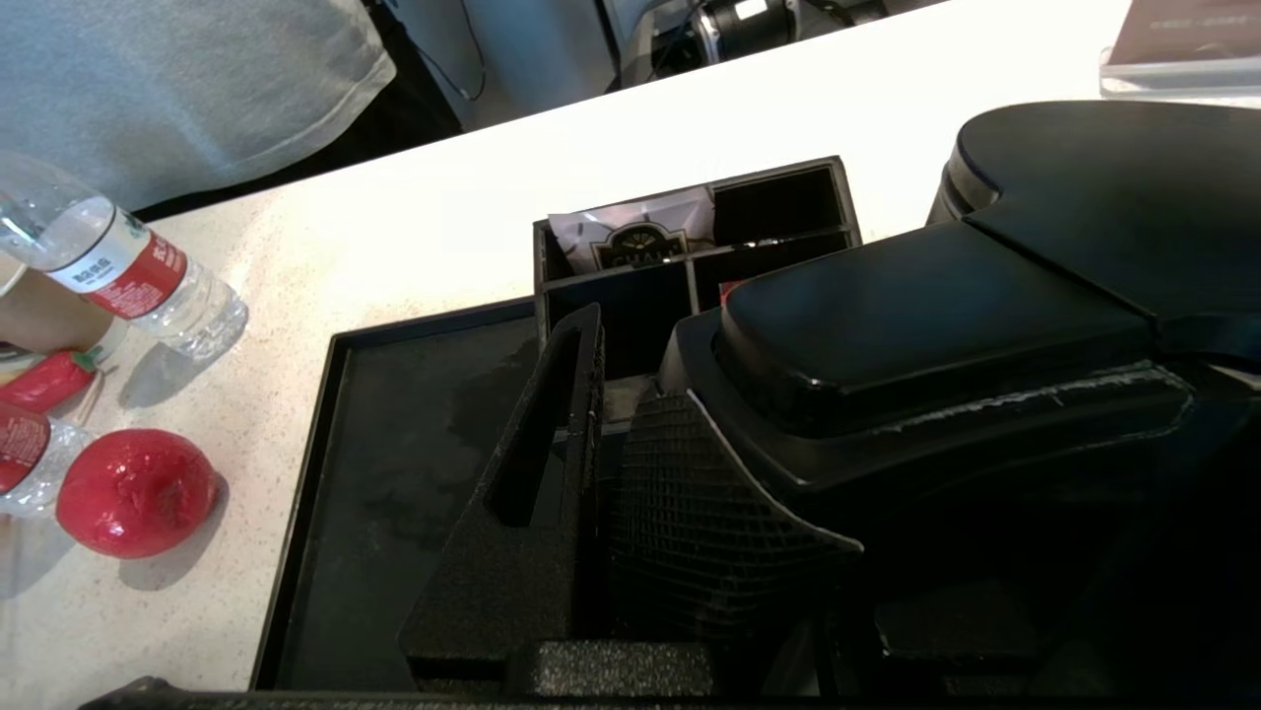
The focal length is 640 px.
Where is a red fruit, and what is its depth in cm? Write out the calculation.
Position in the image: (138, 489)
Edge pixels: (113, 556), (162, 431)
Size in the image = √((162 − 113)² + (556 − 431)²) = 134 px
Real size ≈ 7.7 cm
Distance from the camera = focal length × real size ÷ size in the image = 640 × 7.7 ÷ 134 = 36.8 cm
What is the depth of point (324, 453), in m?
0.429
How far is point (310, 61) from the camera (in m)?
0.636
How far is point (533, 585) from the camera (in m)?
0.073
